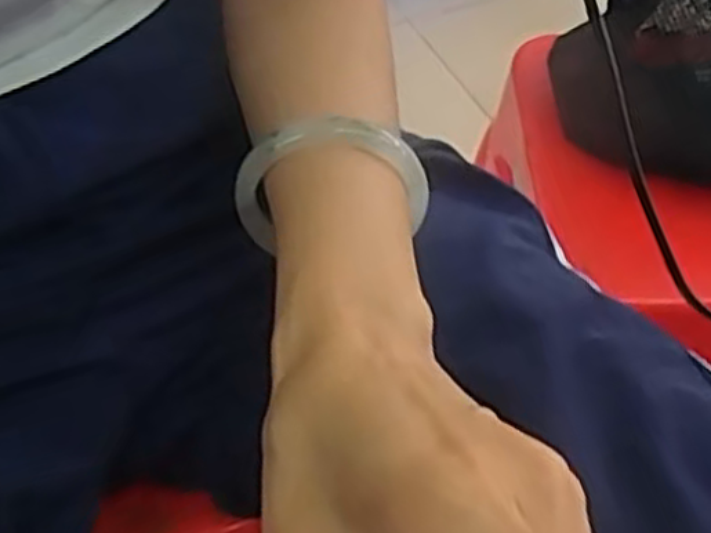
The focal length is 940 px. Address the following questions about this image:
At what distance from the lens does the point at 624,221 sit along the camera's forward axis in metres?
0.629

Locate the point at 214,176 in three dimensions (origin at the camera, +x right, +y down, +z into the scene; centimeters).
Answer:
(-5.9, -3.9, 40.1)

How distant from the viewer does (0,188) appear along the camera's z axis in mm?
332

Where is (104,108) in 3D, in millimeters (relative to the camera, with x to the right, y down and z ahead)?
(-94, -60, 352)

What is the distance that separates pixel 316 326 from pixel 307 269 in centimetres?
2.1

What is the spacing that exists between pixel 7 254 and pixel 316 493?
181mm

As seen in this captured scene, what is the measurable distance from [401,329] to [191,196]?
0.161m

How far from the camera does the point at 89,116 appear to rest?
1.146 feet

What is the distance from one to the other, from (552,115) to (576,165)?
0.134 ft

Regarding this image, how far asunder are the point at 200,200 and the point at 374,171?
0.116m

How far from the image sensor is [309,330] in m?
0.263

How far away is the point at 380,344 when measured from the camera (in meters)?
0.260

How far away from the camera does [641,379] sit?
1.370ft

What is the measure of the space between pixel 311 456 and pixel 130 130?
0.570ft

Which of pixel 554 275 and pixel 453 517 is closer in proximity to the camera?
pixel 453 517

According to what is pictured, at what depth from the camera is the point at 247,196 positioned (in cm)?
33.6

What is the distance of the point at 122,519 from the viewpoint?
1.471ft

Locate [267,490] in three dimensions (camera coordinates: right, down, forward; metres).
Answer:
(-0.021, 0.054, 0.239)

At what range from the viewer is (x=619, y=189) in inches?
24.99
